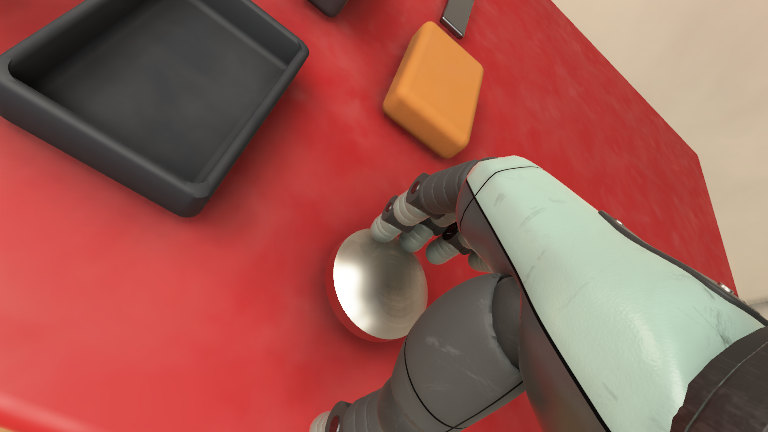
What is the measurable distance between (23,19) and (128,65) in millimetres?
46

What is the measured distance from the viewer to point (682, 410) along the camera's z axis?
0.061m

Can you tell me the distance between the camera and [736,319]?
2.74 inches

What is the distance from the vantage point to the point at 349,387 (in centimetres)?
21.3

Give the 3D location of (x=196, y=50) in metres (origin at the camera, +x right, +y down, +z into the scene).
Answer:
(-0.105, -0.093, 0.234)

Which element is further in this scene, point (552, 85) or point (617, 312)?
point (552, 85)

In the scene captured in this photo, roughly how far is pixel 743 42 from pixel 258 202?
96.3 centimetres

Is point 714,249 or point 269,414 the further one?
point 714,249

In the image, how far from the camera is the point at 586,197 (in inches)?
17.82

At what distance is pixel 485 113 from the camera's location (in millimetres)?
401

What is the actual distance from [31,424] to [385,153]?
0.750 feet

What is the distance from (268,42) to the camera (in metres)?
0.256

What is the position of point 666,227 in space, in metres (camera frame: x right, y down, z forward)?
(0.373, 0.015, 0.552)

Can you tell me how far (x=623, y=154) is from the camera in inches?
22.37

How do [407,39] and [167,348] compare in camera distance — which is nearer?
[167,348]

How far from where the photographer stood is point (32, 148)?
175 millimetres

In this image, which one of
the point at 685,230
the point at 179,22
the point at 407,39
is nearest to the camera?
the point at 179,22

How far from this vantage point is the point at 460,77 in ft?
1.117

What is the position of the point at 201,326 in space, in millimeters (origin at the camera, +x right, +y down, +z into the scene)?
(-81, 49, 185)

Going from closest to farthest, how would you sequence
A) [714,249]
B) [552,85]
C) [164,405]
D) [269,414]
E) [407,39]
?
[164,405] < [269,414] < [407,39] < [552,85] < [714,249]

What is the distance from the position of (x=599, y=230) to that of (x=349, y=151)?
0.667 feet

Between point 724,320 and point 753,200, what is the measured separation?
1274 millimetres

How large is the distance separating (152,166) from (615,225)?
169 millimetres
